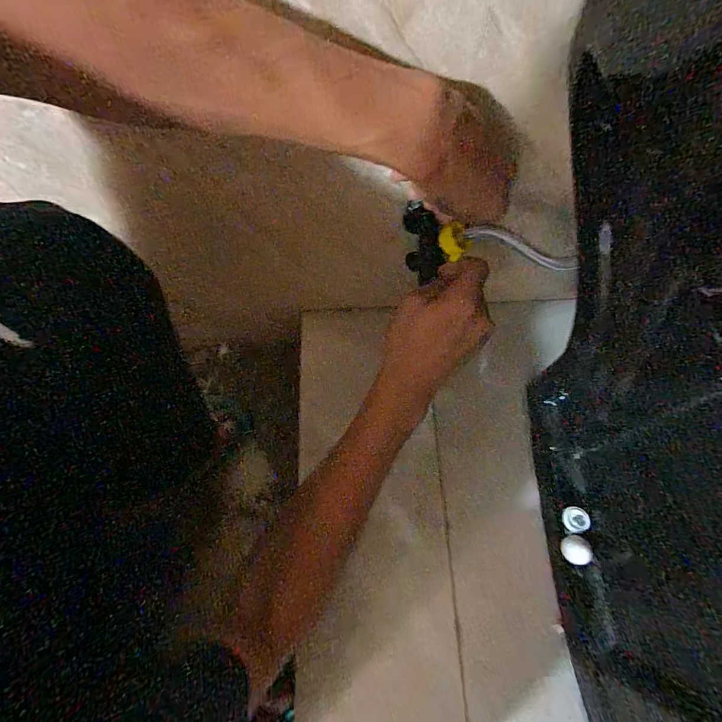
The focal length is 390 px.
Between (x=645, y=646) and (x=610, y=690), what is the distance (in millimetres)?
63

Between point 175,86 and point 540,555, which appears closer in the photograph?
point 175,86

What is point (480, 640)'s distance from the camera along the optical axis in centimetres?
41.0

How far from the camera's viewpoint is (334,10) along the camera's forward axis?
225mm

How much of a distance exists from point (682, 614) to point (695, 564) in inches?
1.84

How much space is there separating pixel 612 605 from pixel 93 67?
22.42 inches

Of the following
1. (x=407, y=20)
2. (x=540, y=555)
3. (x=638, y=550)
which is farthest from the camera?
(x=540, y=555)

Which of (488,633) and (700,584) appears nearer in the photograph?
(700,584)

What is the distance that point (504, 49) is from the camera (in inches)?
9.99

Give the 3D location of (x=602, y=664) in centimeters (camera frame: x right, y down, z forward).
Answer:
(24.3, 30.5, 38.9)

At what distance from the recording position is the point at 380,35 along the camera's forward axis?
239mm

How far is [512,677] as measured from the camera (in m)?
0.386

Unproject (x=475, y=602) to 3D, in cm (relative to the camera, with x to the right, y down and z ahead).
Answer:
(12.7, 26.8, 43.2)

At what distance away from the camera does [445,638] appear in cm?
41.7

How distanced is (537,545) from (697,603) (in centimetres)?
13.8

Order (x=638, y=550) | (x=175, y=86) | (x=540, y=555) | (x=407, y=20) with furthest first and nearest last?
1. (x=540, y=555)
2. (x=638, y=550)
3. (x=407, y=20)
4. (x=175, y=86)

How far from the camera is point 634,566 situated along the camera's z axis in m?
0.390

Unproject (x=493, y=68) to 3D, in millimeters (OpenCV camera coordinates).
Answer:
(90, -199, 263)

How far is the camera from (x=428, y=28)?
9.41 inches

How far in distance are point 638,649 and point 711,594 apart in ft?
0.278

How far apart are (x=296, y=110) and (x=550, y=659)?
51.9 centimetres

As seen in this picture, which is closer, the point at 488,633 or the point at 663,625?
the point at 663,625

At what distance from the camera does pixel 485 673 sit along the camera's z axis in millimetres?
391
